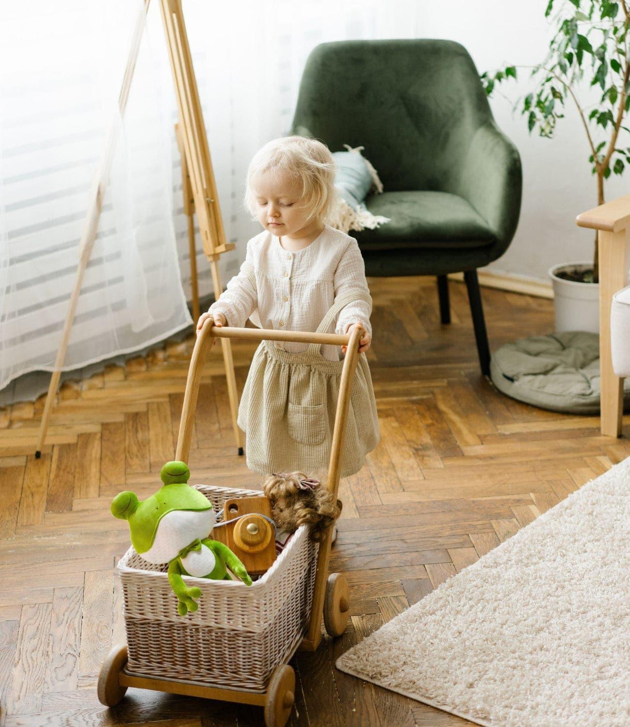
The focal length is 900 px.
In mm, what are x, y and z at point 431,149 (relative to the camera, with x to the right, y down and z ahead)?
(370, -684, 2883)

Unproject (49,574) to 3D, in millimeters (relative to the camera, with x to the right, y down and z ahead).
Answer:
(-544, 431, 1850)

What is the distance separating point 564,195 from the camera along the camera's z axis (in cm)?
323

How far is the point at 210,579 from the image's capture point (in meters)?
1.37

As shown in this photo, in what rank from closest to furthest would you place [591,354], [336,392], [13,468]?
[336,392] < [13,468] < [591,354]

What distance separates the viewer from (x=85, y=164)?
2.54 meters

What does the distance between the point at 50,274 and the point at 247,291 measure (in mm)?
1010

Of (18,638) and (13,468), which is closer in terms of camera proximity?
(18,638)

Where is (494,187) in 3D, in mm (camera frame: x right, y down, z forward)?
(509, -499, 2562)

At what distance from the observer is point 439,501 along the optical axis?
2.10 meters

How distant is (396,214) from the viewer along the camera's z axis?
8.50 feet

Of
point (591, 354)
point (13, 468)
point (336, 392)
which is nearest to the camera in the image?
point (336, 392)

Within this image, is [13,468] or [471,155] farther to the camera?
[471,155]

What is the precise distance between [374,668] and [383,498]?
1.99 feet

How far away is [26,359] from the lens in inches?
101

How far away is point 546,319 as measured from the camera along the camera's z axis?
3143 millimetres

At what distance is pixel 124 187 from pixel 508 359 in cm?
123

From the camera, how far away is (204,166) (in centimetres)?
211

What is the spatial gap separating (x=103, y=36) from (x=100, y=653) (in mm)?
1615

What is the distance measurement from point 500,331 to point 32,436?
1.55m

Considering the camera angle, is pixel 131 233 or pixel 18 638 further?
pixel 131 233

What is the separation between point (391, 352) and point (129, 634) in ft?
5.29

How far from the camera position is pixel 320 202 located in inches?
64.5
